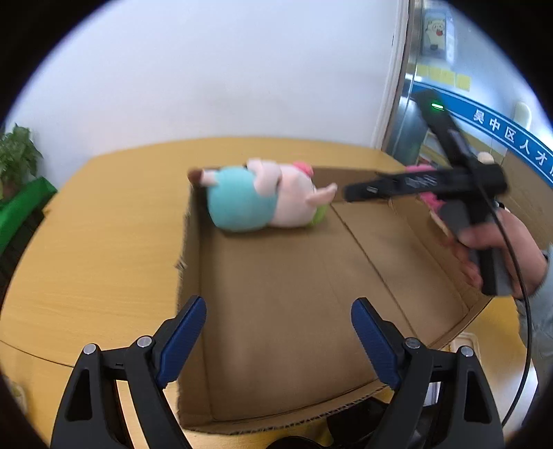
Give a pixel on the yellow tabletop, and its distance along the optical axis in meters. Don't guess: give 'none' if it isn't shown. x=103, y=241, 0.28 m
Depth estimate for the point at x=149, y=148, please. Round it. 0.63 m
